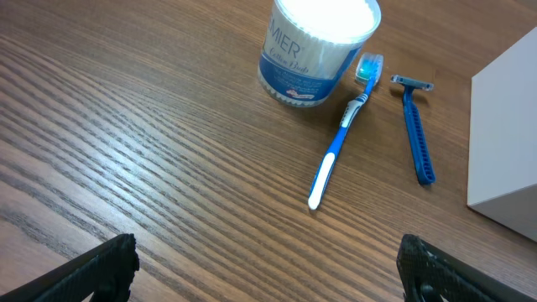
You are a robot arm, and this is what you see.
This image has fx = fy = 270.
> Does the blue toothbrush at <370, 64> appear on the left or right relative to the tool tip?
right
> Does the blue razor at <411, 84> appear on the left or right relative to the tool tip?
right
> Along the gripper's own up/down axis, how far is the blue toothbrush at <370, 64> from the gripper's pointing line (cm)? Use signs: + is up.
+3.0
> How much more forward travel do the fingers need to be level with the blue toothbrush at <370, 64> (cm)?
22.0
